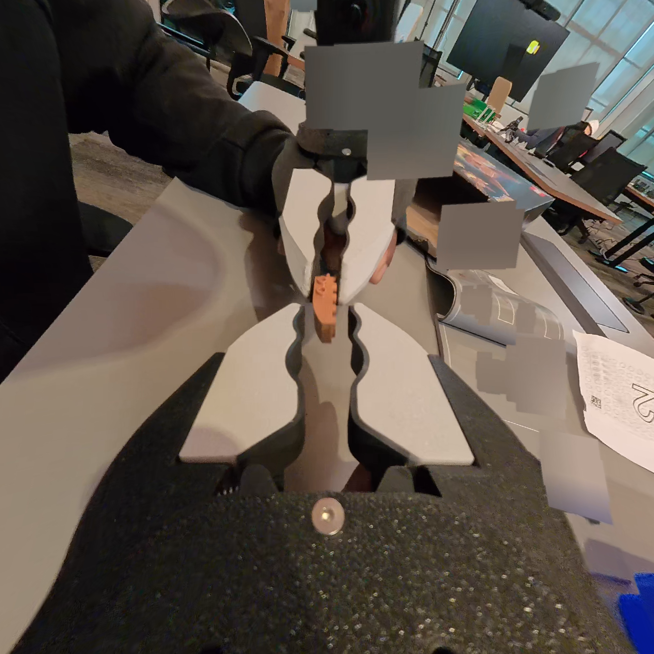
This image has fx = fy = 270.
* **farther from camera (the printed sheet at (619, 400) vs the brick at (324, 311)):** printed sheet
* **greater camera distance (point (266, 463), point (183, 134)):** point (183, 134)
* **point (332, 410) → the brick at (324, 311) length (mm):** 87
* **point (547, 549) depth (mm):** 49
